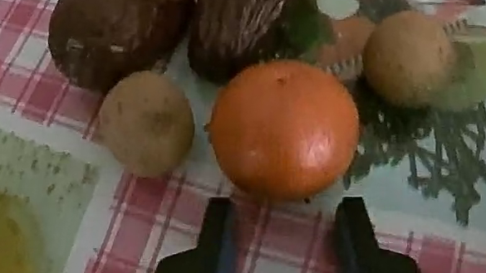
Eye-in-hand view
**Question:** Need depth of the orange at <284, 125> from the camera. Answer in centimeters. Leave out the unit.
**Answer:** 10.9

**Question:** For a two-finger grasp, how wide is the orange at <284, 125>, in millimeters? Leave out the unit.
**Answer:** 34

